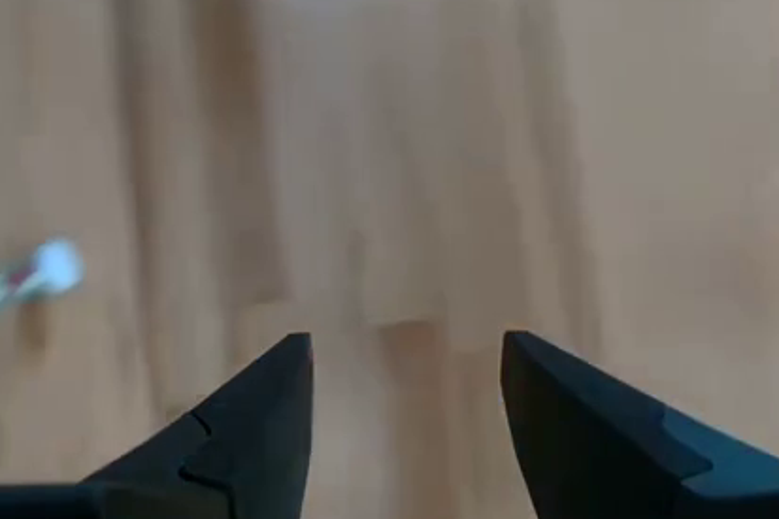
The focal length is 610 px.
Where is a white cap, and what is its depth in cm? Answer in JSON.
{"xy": [55, 257], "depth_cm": 33.4}
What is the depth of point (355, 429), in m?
0.338
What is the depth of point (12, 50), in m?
0.360
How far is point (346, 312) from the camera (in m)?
0.342
